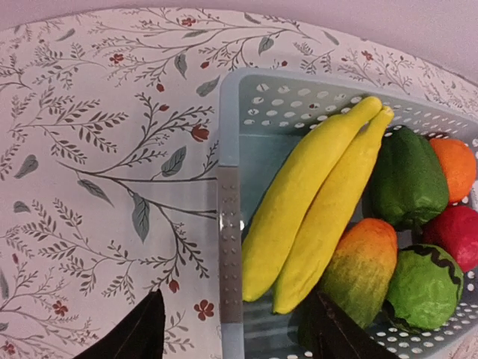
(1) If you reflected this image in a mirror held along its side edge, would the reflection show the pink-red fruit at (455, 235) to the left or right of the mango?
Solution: Left
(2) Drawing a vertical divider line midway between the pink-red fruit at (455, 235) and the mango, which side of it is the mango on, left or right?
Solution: Left
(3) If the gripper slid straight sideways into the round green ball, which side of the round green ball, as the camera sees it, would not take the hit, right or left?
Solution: Right
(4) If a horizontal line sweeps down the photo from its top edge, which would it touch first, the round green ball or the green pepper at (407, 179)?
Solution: The green pepper
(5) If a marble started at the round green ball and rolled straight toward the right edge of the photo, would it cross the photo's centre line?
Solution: No
